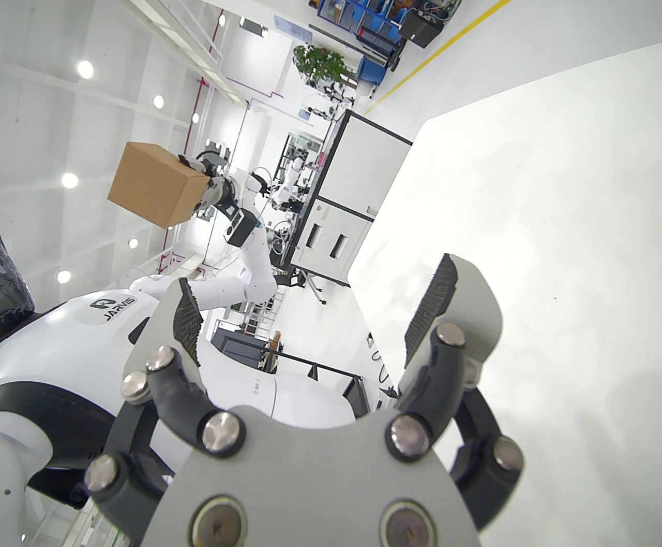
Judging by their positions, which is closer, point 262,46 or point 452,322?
point 452,322

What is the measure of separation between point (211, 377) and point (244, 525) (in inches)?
18.01

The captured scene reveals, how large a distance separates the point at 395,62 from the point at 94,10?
4.186 m

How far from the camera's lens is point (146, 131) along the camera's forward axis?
4427 mm

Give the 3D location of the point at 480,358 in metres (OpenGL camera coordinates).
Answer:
(0.053, -0.031, -0.078)

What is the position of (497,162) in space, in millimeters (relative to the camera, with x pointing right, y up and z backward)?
(316, 179, -419)

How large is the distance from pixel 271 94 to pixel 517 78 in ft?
18.676

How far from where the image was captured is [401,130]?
2905 mm

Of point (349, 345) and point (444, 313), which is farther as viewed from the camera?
point (349, 345)

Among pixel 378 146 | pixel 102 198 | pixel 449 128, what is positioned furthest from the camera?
pixel 102 198

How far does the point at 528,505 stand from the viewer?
207 millimetres

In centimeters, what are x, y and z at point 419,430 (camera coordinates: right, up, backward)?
(2.3, -3.9, -5.6)

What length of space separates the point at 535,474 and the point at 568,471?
0.034 metres

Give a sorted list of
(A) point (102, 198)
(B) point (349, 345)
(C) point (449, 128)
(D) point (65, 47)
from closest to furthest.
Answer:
(C) point (449, 128), (B) point (349, 345), (D) point (65, 47), (A) point (102, 198)

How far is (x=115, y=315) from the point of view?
1.258 ft

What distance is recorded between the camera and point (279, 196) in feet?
7.648

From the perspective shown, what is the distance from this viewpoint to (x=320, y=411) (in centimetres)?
49.2

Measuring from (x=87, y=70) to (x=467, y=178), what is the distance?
4.675 metres

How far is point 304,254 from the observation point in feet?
4.028

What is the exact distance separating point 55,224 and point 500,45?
216.18 inches

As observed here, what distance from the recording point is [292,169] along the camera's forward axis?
2266 mm

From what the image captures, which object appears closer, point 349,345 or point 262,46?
point 349,345

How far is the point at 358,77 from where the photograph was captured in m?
4.382
